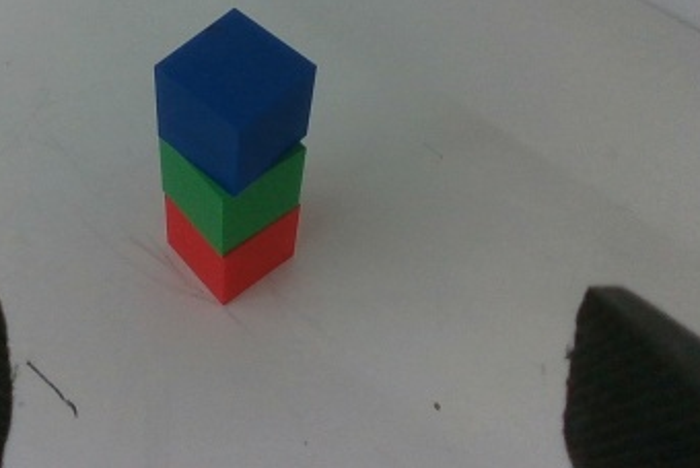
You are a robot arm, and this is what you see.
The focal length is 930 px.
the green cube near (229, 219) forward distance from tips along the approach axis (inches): 11.2
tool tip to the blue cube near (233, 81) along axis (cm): 26.5
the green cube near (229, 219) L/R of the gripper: left
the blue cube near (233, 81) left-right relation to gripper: left
